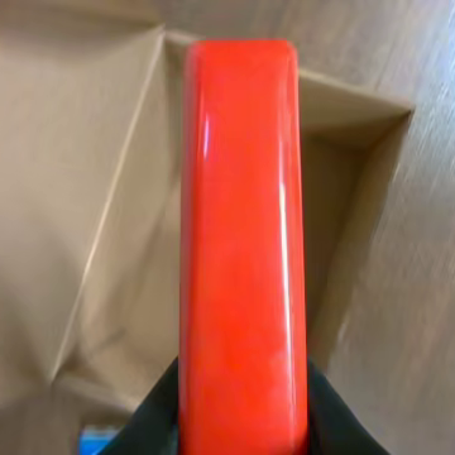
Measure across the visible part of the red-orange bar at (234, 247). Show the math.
True size ≈ 2.1 cm
Edges: (182, 247), (302, 247)
Size in pixels = 302 − 182 = 120 px
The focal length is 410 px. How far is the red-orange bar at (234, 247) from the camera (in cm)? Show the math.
Depth = focal length × true size ÷ size in pixels = 410 × 2.1 ÷ 120 = 7.2 cm
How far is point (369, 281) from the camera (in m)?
0.300
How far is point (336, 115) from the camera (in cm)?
24.4
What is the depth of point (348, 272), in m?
0.301
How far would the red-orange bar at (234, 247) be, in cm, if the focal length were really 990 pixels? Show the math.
Depth = focal length × true size ÷ size in pixels = 990 × 2.1 ÷ 120 = 17.3 cm
